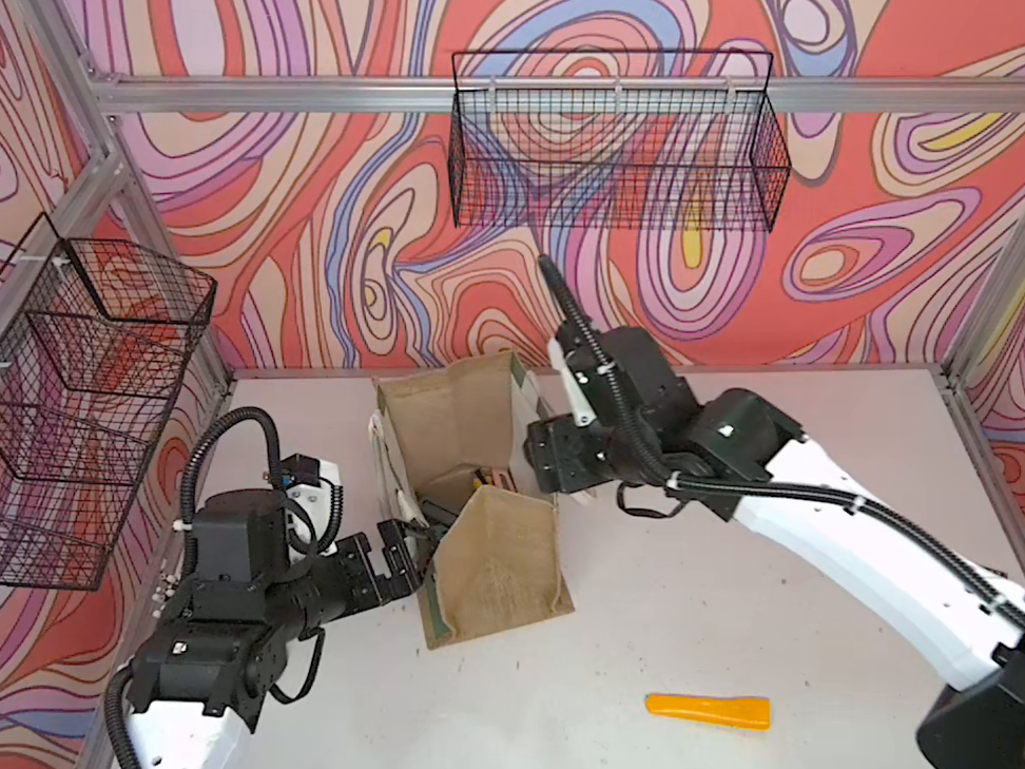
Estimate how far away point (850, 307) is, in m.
1.171
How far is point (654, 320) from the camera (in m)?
1.199
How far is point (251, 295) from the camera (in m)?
1.152
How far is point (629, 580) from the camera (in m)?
1.001
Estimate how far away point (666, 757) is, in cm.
85.8
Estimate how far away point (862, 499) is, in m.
0.488
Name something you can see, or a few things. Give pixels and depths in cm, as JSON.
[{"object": "orange utility knife", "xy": [721, 711], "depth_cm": 88.1}]
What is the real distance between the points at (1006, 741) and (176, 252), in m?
1.105
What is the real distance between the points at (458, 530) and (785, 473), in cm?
37.1
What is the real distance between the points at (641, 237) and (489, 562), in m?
0.507
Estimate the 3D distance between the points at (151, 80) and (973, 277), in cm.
112.5
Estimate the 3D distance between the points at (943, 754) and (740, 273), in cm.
77.4
